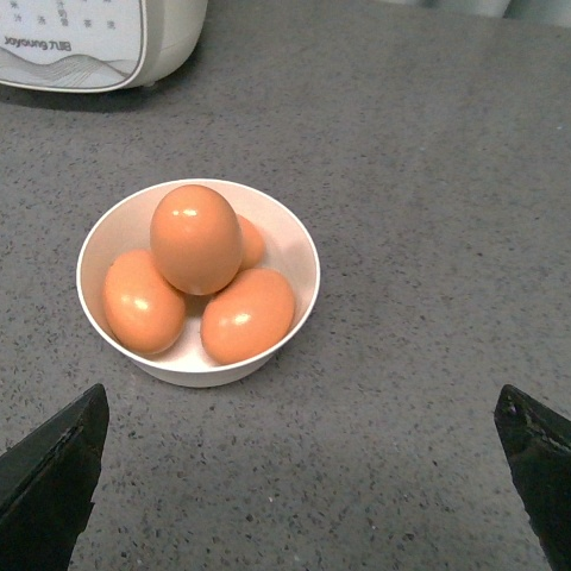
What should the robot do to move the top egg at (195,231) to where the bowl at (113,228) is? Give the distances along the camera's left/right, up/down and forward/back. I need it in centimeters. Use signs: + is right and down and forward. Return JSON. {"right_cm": -4.9, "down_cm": -0.7, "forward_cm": 4.5}
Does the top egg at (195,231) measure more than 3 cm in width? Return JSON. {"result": true}
